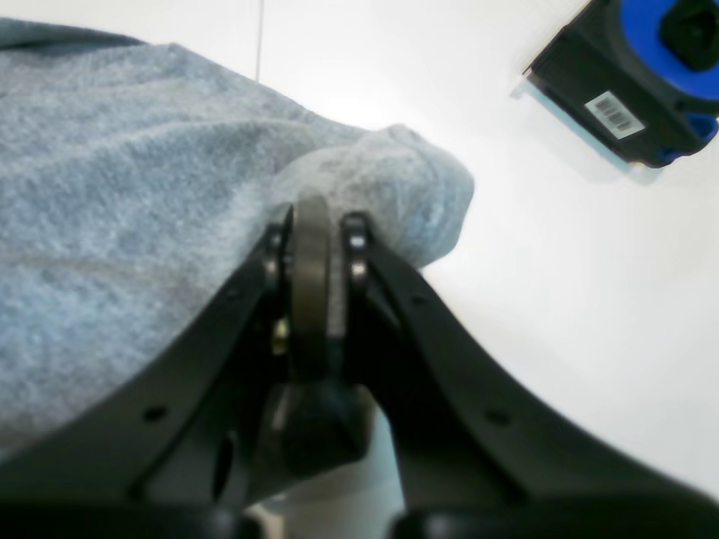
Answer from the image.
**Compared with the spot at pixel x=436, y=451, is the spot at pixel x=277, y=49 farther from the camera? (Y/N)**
Y

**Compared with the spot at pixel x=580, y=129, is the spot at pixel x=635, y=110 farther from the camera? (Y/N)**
N

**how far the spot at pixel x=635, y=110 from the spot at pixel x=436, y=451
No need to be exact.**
They're about 0.20 m apart.

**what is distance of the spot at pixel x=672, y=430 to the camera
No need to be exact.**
The camera is 0.22 m from the spot at pixel x=672, y=430.

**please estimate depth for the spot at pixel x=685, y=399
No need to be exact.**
0.23 m.

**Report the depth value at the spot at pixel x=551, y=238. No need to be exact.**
Its depth is about 0.23 m.

